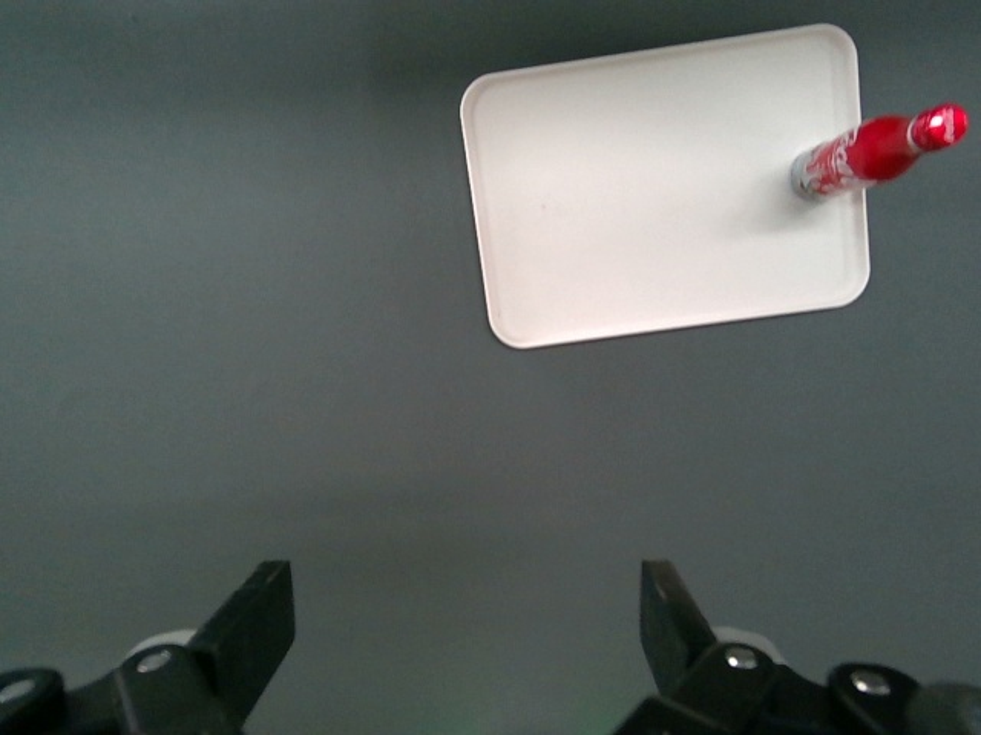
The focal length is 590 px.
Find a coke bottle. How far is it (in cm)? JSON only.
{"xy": [865, 150], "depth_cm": 45.0}
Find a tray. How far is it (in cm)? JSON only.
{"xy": [644, 184], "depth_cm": 57.4}
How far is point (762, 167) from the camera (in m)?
0.57
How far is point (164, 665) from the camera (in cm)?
9.9
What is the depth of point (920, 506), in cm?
61.3
